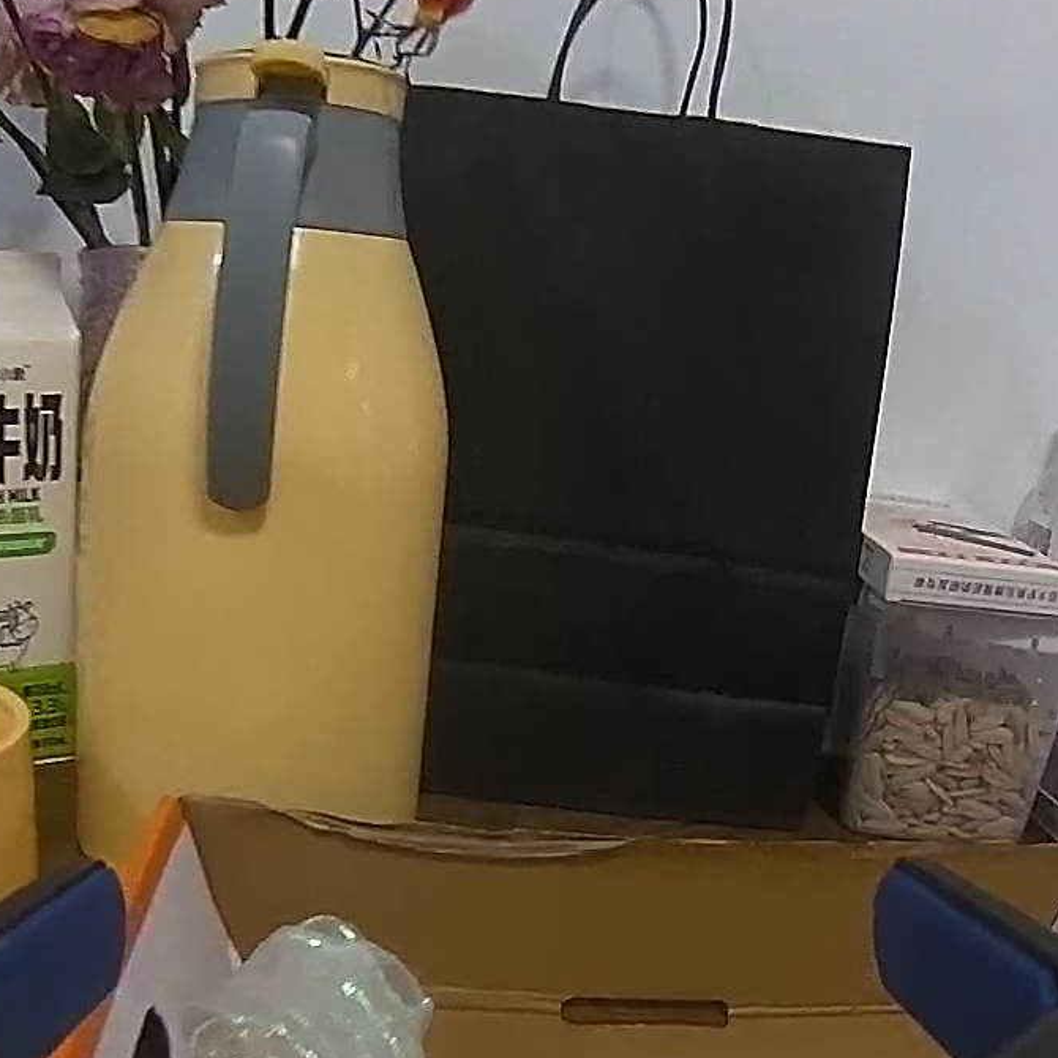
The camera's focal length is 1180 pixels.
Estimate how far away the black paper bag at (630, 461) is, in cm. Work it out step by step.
Real size ≈ 32.4 cm
Edge pixels: (601, 810), (659, 114)
Size in pixels = √((659 - 601)² + (810 - 114)²) = 698 px
Distance = focal length × real size / size in pixels = 1180 × 32.4 / 698 = 54.8 cm
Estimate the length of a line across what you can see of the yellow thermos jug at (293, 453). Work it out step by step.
Real size ≈ 12.8 cm
Edge pixels: (88, 446), (444, 459)
Size in pixels = √((444 - 88)² + (459 - 446)²) = 356 px
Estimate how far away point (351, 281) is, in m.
0.39
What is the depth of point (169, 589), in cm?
38.8
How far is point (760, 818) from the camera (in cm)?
55.1
